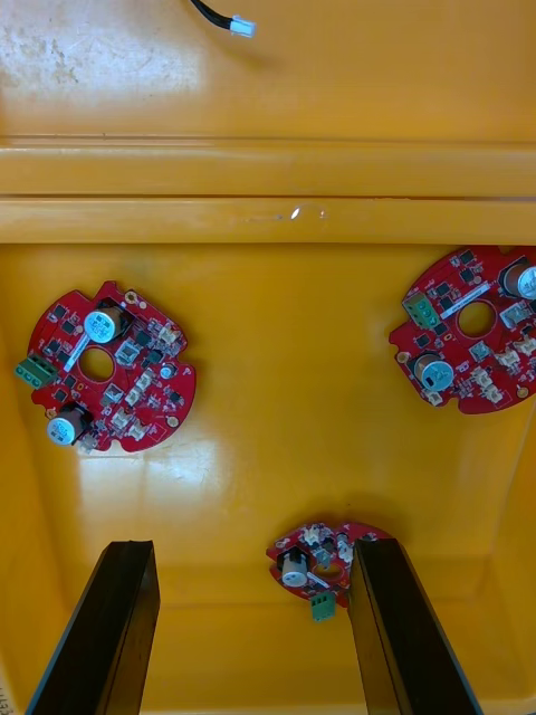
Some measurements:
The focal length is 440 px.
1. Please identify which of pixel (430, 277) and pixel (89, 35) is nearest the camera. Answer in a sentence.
I'd say pixel (89, 35).
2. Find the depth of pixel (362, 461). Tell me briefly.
Roughly 27.0cm from the viewpoint.
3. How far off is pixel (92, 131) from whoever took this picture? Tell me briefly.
Maybe 19.5cm.
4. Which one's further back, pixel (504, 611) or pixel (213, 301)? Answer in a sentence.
Pixel (504, 611) is further away.
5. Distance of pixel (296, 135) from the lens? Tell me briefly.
Close to 19.8cm.
